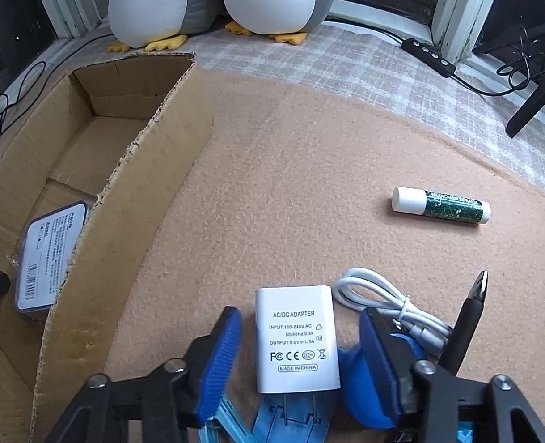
Guess how far the light blue folding stand at (284, 441) is from the lens. A rough figure will do.
Answer: Somewhere near 4 inches.
Which is closer to where the photo was taken from, the black pen at (467, 325) or the green-and-white tube at (440, 205)?
Answer: The closer one is the black pen.
Which object lies further away from the lens, the spot at (400, 325) or the spot at (236, 301)?
Answer: My answer is the spot at (236, 301).
Say the depth of the spot at (331, 103). A rough figure will do.
Answer: That's 8 inches.
Estimate, in the real 3D scene, the distance from the black pen at (467, 325) to the light blue folding stand at (284, 441). A rough figure will do.
Answer: approx 4 inches
Any idea how far the spot at (400, 325) is from the green-and-white tube at (440, 205)? A rough figure will do.
Answer: That's roughly 3 inches.
